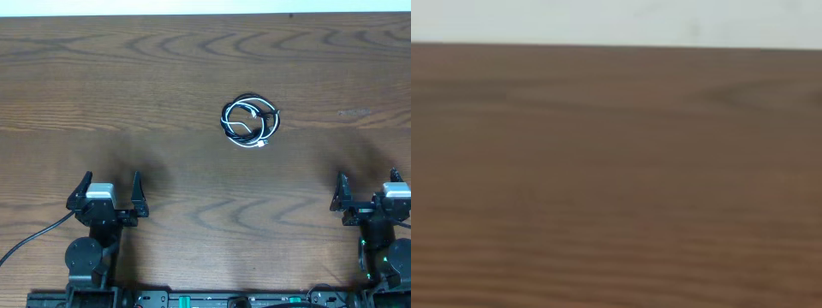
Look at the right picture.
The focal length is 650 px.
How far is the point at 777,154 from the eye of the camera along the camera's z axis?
1.459 feet

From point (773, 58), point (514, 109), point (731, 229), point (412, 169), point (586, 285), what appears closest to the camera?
point (586, 285)

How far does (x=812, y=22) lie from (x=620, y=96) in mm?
195

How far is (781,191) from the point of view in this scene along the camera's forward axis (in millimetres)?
405

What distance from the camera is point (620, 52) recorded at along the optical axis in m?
0.620

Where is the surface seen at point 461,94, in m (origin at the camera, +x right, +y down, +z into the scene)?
(-0.123, -0.049, 0.572)

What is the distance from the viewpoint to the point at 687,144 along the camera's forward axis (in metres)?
0.468

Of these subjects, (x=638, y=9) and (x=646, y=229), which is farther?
(x=638, y=9)

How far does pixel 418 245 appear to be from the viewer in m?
0.404

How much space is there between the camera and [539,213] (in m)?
0.417

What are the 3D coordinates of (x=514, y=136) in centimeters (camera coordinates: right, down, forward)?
(-7.1, -1.3, 50.1)

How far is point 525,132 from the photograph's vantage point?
50.5 centimetres

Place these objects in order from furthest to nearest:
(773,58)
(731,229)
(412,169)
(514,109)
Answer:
(773,58), (514,109), (412,169), (731,229)

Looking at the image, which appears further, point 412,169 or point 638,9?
point 638,9

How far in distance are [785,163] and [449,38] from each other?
376 mm

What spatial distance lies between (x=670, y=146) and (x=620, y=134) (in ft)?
0.136

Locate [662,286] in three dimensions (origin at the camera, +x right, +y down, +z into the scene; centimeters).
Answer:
(2.5, 7.1, 34.7)

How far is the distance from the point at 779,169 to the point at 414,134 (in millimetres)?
271

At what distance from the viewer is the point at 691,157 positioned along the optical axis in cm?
45.1

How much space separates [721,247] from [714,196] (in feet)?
0.171

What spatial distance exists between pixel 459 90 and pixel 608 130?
0.149 m

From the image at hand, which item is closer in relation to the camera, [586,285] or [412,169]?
[586,285]

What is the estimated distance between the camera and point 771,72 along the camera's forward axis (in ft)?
1.824
